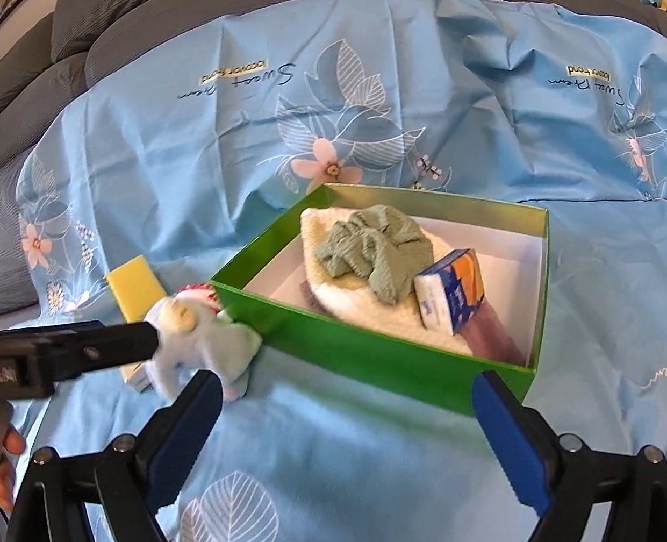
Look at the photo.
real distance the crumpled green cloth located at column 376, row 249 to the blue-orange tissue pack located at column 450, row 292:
2.5 inches
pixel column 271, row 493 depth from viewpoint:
7.4 inches
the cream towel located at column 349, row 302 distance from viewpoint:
9.3 inches
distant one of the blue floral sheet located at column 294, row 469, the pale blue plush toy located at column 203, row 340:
The pale blue plush toy
